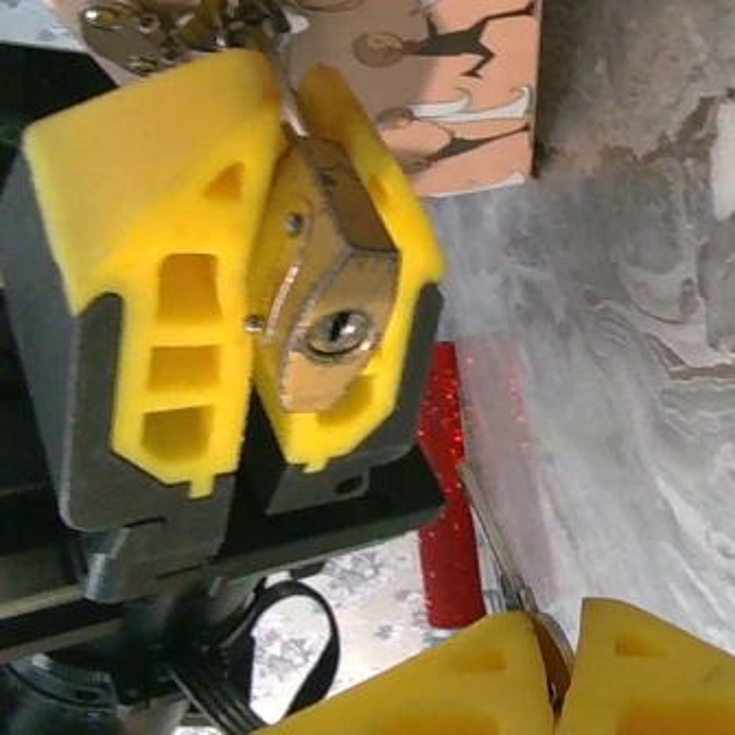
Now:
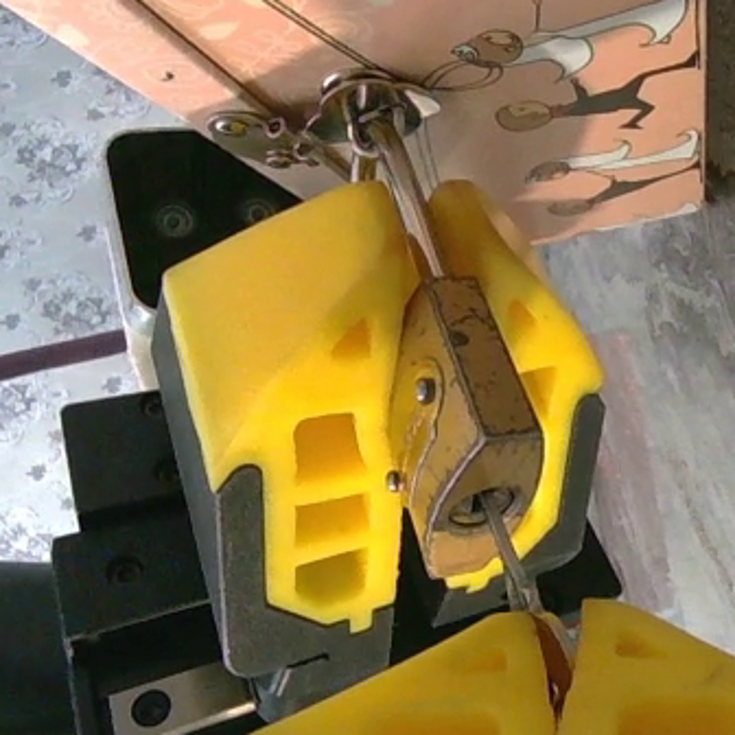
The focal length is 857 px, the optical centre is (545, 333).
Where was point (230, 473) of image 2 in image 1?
moved
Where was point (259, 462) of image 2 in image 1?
moved
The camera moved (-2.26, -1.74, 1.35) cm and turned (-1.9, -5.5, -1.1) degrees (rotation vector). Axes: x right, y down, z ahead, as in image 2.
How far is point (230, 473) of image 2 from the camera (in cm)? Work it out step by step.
In image 1: it moved, so can't triangulate
Depth ≈ 10.5 cm
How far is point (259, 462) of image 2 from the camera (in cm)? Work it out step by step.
In image 1: it moved, so can't triangulate
Depth ≈ 10.6 cm
